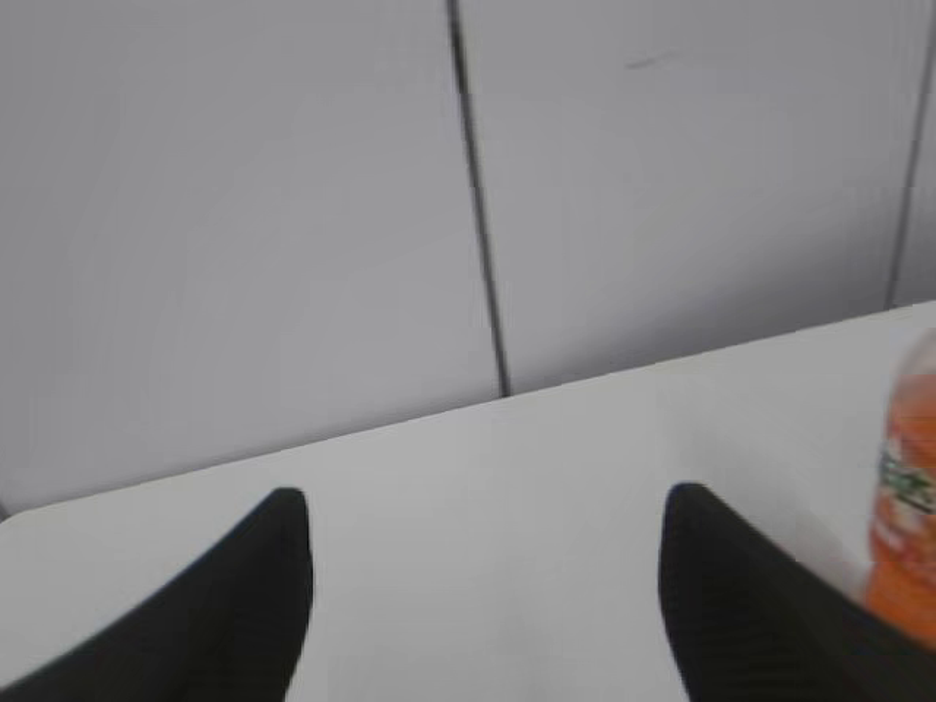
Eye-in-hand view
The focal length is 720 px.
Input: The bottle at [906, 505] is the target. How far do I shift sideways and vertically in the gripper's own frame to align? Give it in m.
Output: It's 0.137m right and 0.061m down in the gripper's frame.
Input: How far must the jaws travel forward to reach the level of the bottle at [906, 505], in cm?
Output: 9.8cm from the fingertips.
